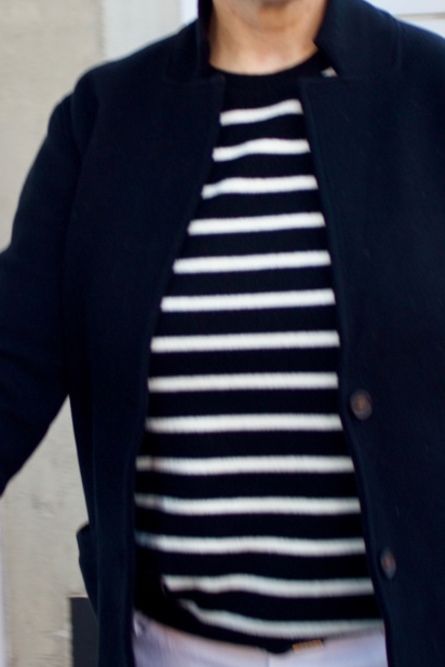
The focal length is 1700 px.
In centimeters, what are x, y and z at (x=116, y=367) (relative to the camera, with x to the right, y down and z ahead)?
(-12, 4, 200)

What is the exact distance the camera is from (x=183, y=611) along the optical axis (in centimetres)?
205

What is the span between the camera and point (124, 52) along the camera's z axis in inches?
122

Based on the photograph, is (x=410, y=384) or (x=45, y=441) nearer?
(x=410, y=384)

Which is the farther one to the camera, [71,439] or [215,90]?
[71,439]

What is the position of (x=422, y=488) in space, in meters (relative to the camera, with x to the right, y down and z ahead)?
(0.22, 0.17, 1.87)

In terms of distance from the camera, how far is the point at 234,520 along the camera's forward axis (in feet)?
6.41

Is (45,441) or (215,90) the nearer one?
(215,90)

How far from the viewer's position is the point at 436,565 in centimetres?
188

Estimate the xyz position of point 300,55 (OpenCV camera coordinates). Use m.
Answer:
(0.10, -0.34, 2.05)

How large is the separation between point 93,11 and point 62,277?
3.44 ft

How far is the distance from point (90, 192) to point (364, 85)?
0.36 meters

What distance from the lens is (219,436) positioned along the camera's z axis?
1.95 m

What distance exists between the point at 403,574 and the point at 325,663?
0.17 m

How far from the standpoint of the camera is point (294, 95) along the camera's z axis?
201 centimetres

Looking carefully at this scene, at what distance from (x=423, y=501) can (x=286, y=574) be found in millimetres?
185

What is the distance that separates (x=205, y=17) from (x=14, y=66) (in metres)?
1.04

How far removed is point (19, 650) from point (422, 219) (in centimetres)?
167

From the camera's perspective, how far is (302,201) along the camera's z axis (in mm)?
1948

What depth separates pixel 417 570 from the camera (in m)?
1.87

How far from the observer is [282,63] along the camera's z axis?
205cm
